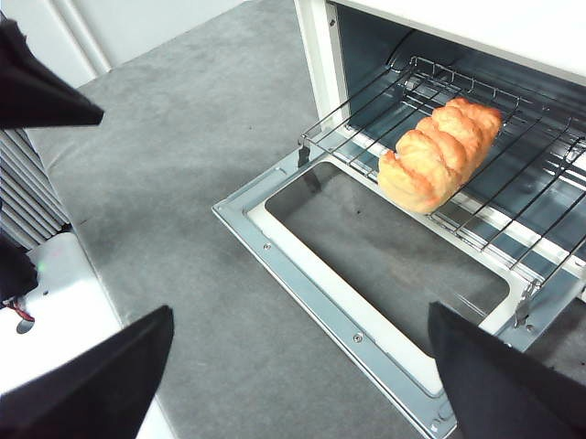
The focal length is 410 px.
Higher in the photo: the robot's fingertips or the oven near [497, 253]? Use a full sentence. In the photo, the oven near [497, 253] appears higher than the robot's fingertips.
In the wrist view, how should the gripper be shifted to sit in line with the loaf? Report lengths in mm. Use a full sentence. The horizontal and vertical correction to target the loaf is 100 mm to the right and 6 mm up.
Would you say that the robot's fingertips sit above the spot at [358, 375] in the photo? Yes.
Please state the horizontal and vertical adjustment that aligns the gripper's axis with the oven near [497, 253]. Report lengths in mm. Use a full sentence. The in-plane displacement from the gripper axis to the oven near [497, 253] amounts to 162 mm to the right and 79 mm down.
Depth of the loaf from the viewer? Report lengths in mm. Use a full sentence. Looking through the camera, the loaf is about 303 mm away.
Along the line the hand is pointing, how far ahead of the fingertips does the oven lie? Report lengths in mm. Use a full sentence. The forward offset of the oven from the gripper's fingertips along the gripper's axis is 203 mm.
